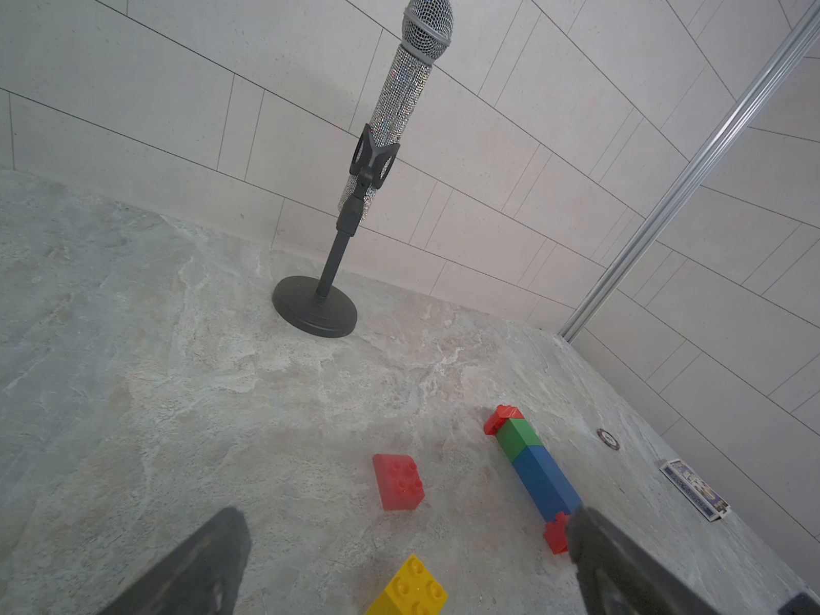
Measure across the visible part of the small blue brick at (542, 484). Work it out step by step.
Real size: about 4.2 cm
Endpoints: (529, 492), (562, 473)
Size in pixels = sqrt((562 - 529)^2 + (492 - 473)^2) = 38 px
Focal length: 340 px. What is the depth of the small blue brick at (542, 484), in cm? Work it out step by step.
Distance from the camera = focal length * real size / size in pixels = 340 * 4.2 / 38 = 37.6 cm
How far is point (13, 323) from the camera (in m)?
0.266
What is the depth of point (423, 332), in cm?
55.3
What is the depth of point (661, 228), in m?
0.784
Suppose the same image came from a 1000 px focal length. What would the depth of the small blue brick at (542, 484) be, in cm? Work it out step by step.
Distance from the camera = focal length * real size / size in pixels = 1000 * 4.2 / 38 = 110.5 cm
